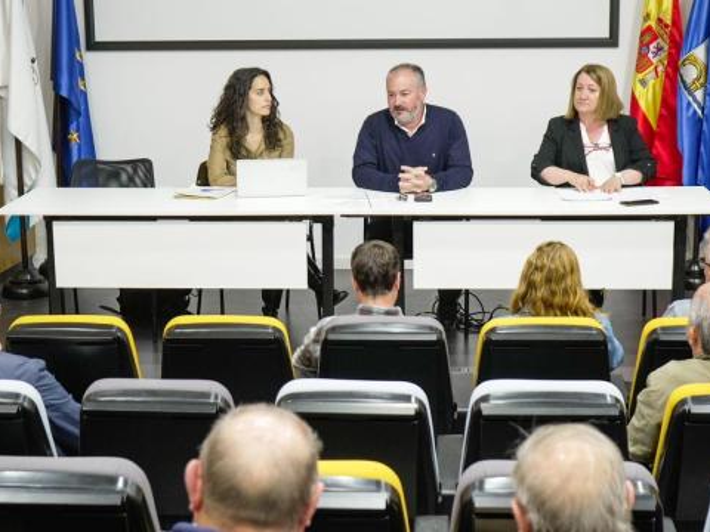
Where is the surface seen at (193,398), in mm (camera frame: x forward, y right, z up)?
(2997, -377, -309)

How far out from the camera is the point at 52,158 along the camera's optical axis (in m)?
7.64

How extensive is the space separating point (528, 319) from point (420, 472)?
0.78 metres

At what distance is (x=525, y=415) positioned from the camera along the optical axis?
2910mm

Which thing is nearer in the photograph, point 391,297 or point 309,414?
point 309,414

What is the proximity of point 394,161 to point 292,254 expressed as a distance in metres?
0.85

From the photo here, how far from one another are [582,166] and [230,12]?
2525 mm

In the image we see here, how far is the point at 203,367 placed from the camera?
3807 mm

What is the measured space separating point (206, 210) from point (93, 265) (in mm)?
603

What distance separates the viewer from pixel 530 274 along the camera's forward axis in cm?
410

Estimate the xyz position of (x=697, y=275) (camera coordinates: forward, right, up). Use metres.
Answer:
(7.28, 1.96, -0.06)

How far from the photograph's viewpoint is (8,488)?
7.66 ft

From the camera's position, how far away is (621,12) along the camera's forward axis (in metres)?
7.57

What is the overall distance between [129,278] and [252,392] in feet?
7.23

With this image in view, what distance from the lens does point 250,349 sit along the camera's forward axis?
3782 millimetres

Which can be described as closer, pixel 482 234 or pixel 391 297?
pixel 391 297

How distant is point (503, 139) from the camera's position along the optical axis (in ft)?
25.4

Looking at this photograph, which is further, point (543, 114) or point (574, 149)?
point (543, 114)

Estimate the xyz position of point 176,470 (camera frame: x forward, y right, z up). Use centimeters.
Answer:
(315, -44, -50)

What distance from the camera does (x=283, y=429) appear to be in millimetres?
1869

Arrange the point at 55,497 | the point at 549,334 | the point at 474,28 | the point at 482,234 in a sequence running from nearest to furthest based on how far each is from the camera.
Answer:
the point at 55,497, the point at 549,334, the point at 482,234, the point at 474,28

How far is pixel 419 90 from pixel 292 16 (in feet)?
5.51

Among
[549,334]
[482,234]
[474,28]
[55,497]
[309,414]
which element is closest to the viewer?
[55,497]
